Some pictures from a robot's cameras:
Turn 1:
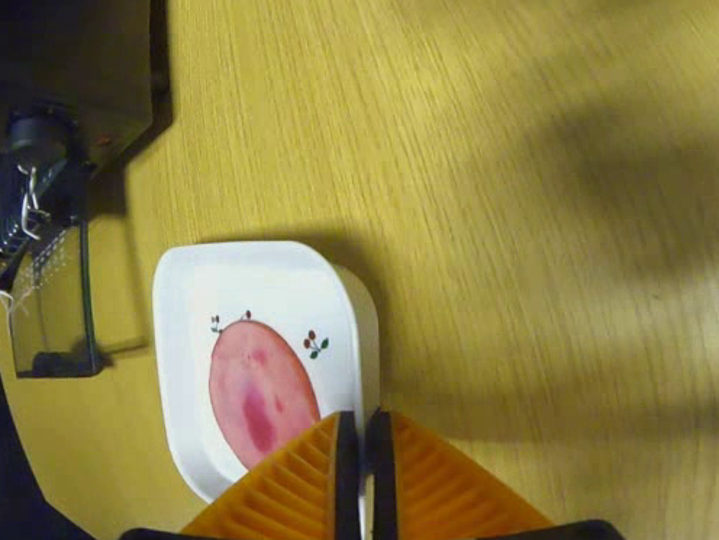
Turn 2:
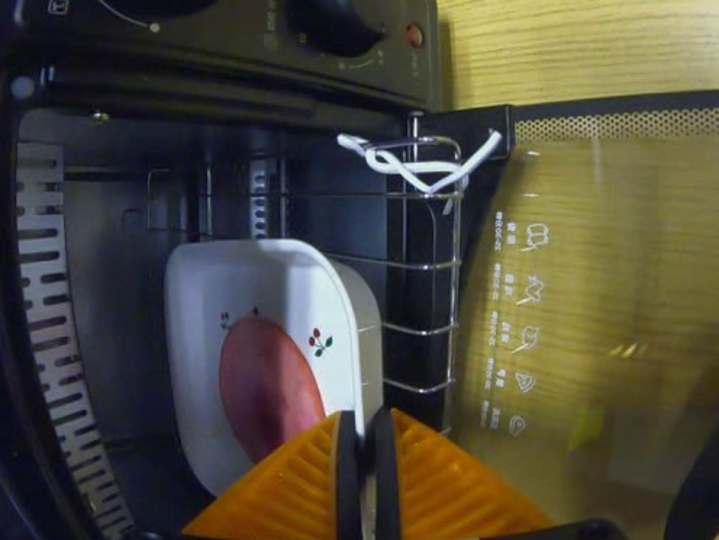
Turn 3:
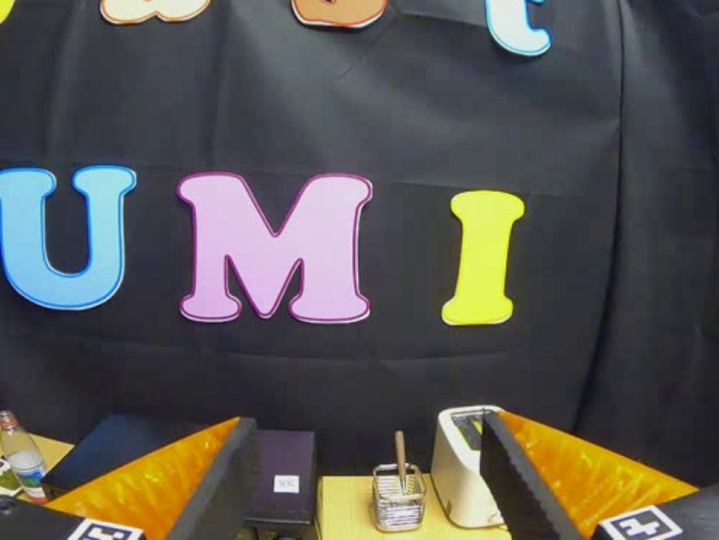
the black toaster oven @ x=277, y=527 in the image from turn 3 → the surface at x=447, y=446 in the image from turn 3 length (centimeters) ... 35.5
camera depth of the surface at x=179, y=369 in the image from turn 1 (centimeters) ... 22.2
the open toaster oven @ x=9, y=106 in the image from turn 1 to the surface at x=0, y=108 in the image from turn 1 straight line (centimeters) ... 0.5
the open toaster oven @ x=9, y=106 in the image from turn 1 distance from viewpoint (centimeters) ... 17.3
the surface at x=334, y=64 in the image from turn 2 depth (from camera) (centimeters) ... 14.0
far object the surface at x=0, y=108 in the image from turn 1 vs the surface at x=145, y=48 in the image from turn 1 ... surface at x=145, y=48 in the image from turn 1
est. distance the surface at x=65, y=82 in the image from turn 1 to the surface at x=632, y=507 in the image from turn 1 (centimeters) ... 33.6
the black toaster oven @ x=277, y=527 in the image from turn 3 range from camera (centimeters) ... 44.7
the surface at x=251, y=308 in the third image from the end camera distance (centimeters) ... 19.6
